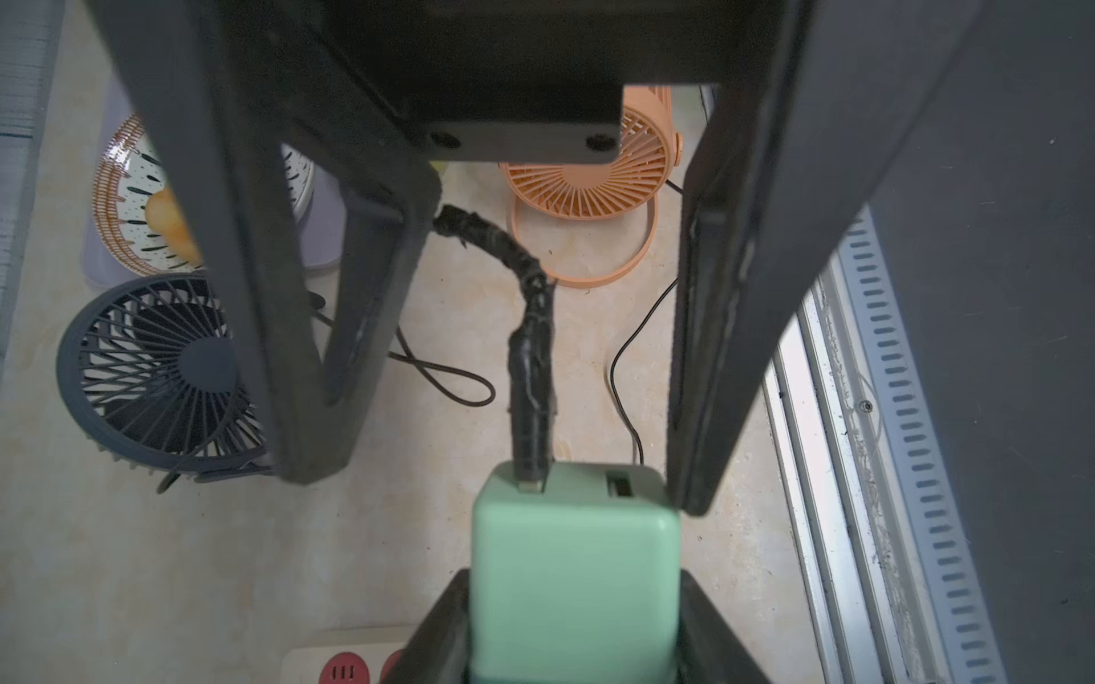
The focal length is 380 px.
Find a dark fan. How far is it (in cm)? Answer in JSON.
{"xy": [154, 393], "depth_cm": 23.2}
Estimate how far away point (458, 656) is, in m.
0.070
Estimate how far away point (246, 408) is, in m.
0.261
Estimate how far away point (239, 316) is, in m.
0.057
